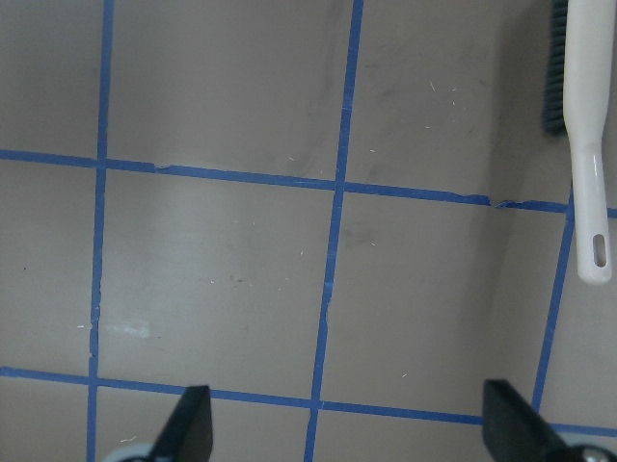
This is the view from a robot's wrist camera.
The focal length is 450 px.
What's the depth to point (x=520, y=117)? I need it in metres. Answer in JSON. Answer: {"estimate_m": 0.44}
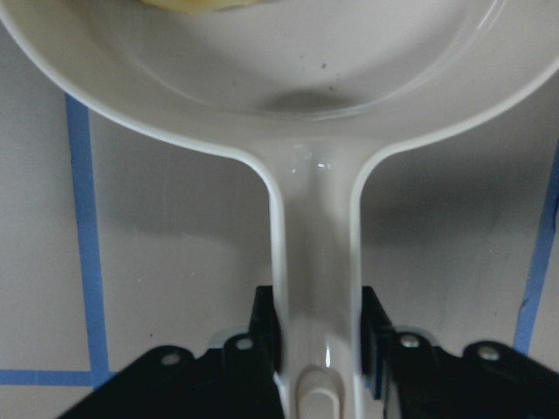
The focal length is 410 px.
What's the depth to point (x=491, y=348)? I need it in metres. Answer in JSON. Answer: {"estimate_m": 0.10}
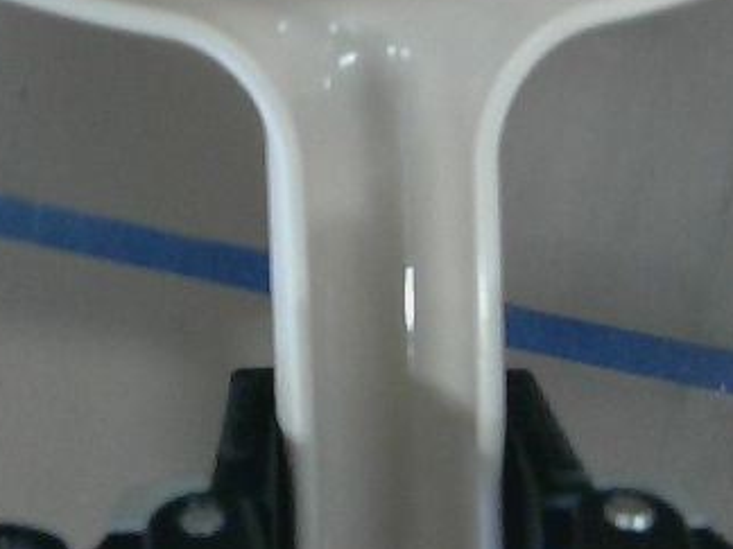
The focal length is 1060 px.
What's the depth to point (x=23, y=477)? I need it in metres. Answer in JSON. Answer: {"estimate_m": 0.24}
